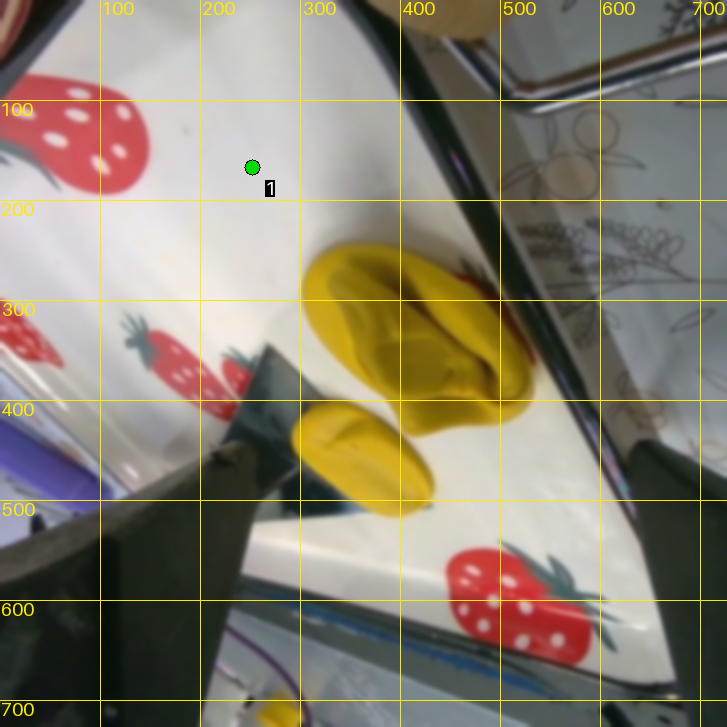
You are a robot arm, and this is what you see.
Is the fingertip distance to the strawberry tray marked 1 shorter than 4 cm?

No.

